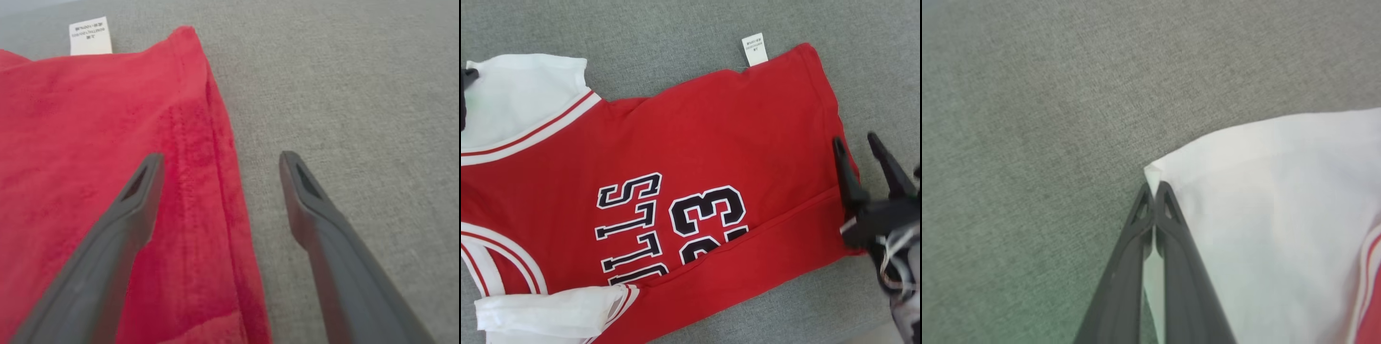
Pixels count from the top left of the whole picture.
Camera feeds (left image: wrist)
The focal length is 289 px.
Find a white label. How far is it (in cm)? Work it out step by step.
Pixel: (91, 36)
Edge pixels: (69, 37), (109, 35)
Span in the image = √((109 - 69)² + (37 - 35)²) = 40 px
Actual span ≈ 2.7 cm
Depth = focal length · actual span / span in the image = 289 · 2.7 / 40 = 19.5 cm
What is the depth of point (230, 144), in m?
0.139
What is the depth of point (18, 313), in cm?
10.0
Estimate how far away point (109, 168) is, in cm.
13.5
